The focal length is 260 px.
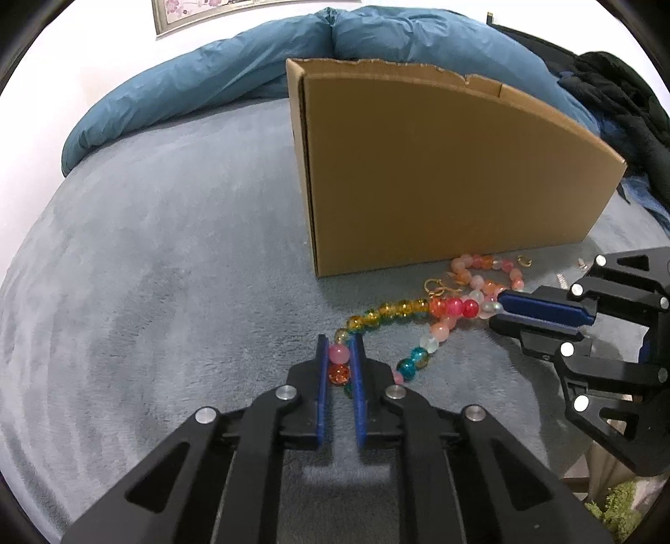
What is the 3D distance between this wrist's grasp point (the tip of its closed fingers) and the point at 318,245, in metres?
0.055

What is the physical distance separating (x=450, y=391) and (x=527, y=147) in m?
0.132

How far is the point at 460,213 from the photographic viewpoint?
129 mm

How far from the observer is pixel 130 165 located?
0.303 metres

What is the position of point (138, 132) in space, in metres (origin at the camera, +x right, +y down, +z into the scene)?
(-0.503, -0.385, 0.427)

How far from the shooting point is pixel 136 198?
0.228 meters

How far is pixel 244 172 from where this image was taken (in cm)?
24.3

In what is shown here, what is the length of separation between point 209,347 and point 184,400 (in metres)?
0.033

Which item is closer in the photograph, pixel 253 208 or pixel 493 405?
pixel 493 405

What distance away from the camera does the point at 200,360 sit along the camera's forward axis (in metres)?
0.117

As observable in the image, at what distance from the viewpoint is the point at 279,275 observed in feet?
0.511

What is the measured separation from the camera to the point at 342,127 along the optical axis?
84 mm

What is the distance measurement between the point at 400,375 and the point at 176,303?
13.8cm

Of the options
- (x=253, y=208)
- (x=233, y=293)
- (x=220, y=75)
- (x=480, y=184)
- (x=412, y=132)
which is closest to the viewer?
(x=412, y=132)

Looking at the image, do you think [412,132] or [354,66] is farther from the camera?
[354,66]

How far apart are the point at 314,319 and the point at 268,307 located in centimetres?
2.7

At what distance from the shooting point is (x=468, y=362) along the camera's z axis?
0.387ft

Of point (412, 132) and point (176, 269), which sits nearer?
point (412, 132)

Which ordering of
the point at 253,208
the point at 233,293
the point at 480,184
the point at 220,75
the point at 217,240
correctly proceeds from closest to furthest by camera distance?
the point at 480,184
the point at 233,293
the point at 217,240
the point at 253,208
the point at 220,75

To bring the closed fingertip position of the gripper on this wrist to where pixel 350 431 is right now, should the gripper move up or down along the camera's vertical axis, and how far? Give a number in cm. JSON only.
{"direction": "down", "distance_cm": 3.0}

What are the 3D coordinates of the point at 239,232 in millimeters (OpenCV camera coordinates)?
(-72, -38, 182)

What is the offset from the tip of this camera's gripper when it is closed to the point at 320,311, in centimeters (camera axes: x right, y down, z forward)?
(-0.8, -1.9, 0.9)

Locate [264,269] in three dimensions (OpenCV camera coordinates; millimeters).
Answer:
(-45, -8, 159)

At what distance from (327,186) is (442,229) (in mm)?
73

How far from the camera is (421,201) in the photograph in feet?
0.390

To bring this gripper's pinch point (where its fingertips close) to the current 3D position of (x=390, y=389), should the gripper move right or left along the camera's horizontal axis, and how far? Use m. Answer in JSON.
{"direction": "right", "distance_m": 0.018}
